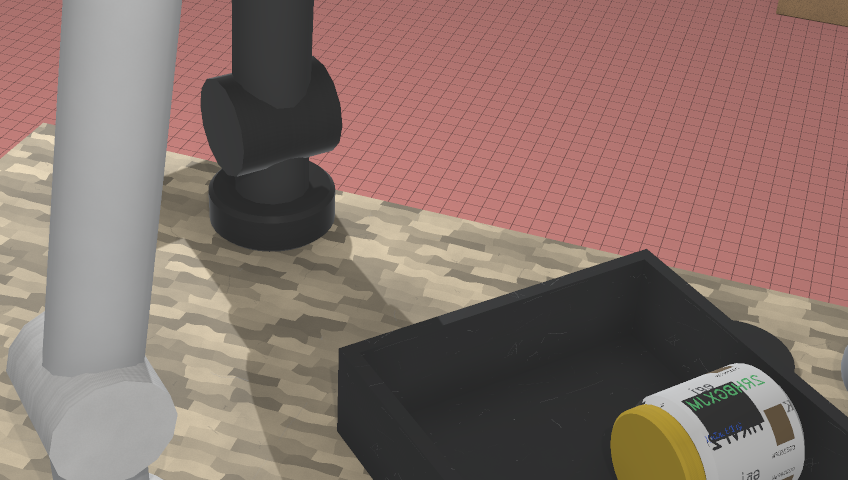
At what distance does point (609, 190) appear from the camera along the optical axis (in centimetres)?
278.5

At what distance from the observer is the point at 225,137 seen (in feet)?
3.453

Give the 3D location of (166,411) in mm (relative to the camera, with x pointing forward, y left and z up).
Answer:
(723, 141, -94)

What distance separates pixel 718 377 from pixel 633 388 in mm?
124

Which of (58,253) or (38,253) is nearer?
(58,253)

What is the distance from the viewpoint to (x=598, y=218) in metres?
2.695

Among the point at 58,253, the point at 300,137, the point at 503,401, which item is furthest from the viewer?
the point at 300,137

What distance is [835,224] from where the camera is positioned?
272.2 centimetres

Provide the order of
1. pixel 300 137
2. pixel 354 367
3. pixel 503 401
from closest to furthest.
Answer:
pixel 354 367, pixel 503 401, pixel 300 137

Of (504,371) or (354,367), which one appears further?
(504,371)

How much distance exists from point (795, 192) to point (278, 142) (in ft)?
6.547

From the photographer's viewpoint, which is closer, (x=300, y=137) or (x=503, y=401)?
(x=503, y=401)

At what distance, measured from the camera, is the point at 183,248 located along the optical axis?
1.089 meters

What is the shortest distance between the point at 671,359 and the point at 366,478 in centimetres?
25.3

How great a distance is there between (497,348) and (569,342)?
0.069 m

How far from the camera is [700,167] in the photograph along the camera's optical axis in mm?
2882

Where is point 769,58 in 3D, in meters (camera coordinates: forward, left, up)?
(3.337, -0.875, 0.459)

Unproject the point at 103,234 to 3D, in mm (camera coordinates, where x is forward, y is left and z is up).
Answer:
(657, 160, 3)

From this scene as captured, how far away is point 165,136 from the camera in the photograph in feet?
2.153

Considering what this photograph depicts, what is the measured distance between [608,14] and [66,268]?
2975mm

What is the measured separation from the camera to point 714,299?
106.9 cm

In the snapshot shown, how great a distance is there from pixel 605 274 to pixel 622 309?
0.046 metres

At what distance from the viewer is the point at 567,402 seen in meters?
0.952
